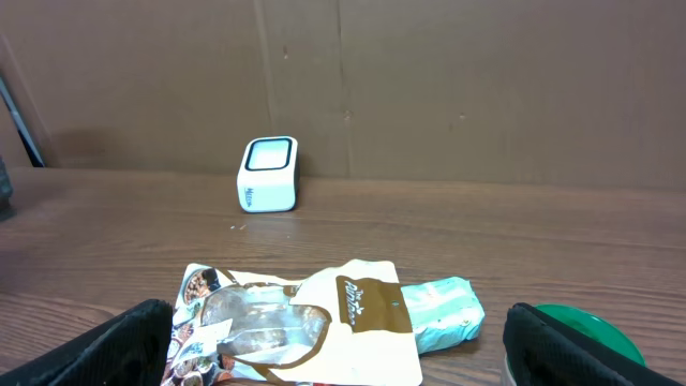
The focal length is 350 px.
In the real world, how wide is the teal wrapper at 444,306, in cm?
6.1 centimeters

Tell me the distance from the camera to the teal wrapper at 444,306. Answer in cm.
30.7 centimeters

